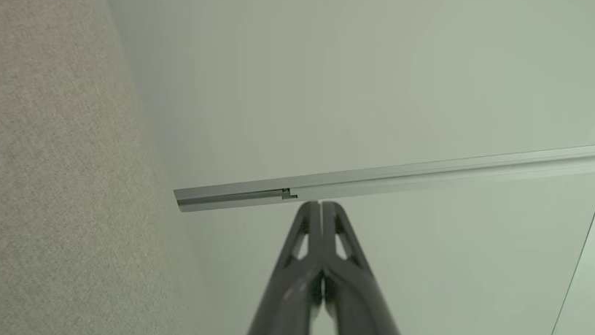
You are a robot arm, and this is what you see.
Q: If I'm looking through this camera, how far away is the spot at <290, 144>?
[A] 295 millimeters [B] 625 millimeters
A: B
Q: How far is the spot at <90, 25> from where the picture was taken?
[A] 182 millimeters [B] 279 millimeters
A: B
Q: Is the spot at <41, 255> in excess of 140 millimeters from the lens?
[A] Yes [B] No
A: A
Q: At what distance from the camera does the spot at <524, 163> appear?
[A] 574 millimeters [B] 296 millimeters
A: A
